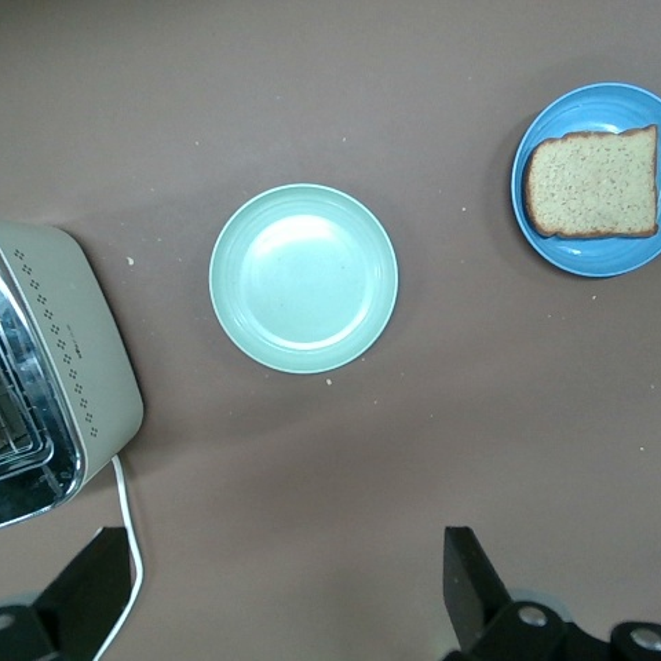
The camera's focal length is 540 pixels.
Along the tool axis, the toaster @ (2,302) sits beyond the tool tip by 24.4cm.
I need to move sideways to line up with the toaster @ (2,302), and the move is 23.3cm to the left.
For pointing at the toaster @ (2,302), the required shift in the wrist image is up.
